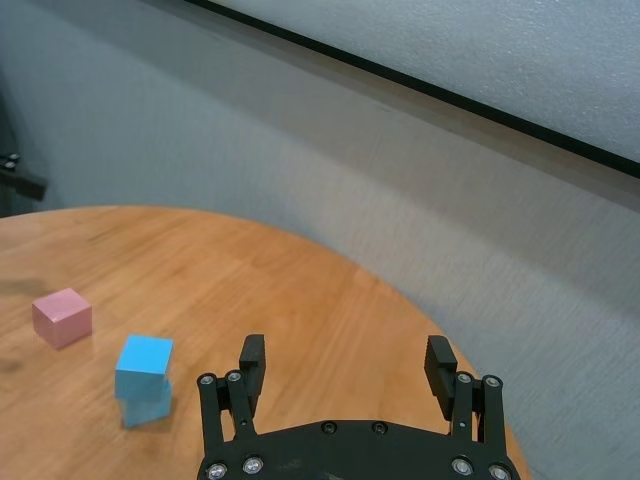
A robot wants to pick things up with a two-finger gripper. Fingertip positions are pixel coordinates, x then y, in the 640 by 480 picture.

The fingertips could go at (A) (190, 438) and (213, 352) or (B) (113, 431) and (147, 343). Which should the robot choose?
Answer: B

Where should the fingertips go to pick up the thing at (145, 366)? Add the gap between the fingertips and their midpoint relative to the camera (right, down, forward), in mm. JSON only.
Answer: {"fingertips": [[104, 379], [184, 387]], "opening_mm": 53, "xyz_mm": [-122, 99, 274]}

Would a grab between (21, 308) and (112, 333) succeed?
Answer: Yes

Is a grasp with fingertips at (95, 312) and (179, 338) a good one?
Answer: No

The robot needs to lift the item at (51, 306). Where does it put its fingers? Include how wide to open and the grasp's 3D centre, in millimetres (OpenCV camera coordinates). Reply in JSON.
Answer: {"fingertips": [[14, 340], [109, 319]], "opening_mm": 66, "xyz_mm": [-208, 71, 319]}

